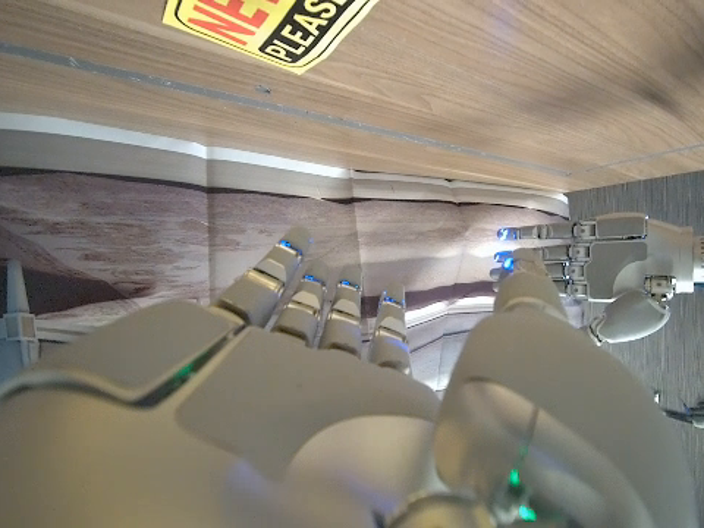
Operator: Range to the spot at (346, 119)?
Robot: 39.1 cm
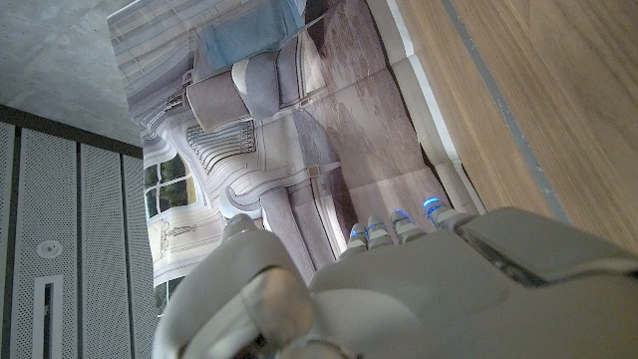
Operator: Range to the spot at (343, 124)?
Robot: 50.3 cm
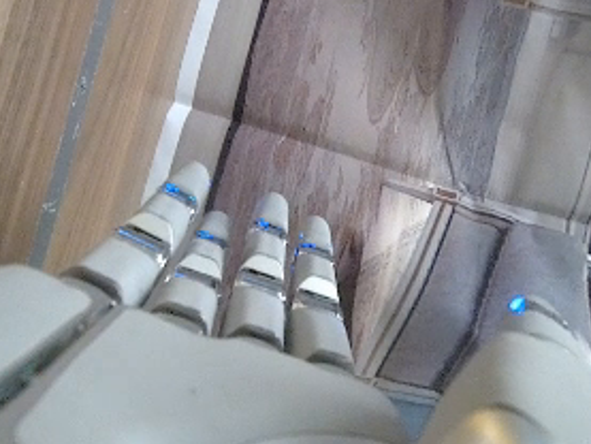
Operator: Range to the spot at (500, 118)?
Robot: 43.1 cm
